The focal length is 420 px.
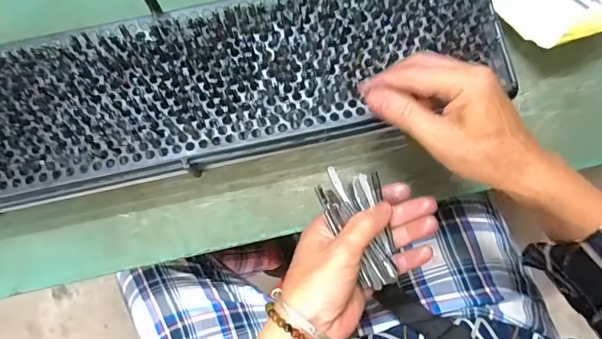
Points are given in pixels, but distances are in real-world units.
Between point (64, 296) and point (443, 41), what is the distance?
1.017 meters

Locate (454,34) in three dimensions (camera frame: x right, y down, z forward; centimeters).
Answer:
(13.8, -12.2, 38.3)

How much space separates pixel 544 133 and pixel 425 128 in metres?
0.223

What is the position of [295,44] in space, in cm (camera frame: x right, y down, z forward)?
(-0.5, -11.3, 38.4)

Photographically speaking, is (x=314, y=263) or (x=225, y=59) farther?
(x=225, y=59)

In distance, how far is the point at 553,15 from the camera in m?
0.425

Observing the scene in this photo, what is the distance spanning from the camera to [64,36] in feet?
1.265

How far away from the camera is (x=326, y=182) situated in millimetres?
436

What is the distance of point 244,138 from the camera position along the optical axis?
0.375 meters

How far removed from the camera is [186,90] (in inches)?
14.96

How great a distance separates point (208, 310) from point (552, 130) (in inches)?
16.58

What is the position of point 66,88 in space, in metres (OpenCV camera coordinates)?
(-0.208, -0.072, 0.377)

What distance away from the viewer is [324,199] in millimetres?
327

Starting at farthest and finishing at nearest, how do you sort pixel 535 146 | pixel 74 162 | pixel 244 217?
pixel 244 217 > pixel 74 162 > pixel 535 146

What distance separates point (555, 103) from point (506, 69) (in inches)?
3.97

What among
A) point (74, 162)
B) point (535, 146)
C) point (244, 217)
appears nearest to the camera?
point (535, 146)

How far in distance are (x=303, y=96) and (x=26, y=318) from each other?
39.17 inches

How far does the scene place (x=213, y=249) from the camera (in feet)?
1.377

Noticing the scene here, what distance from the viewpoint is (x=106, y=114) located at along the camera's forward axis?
0.376m

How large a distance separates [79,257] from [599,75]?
0.569m

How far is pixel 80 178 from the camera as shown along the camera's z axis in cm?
37.1

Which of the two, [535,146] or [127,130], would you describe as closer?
[535,146]

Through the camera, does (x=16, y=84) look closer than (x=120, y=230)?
Yes
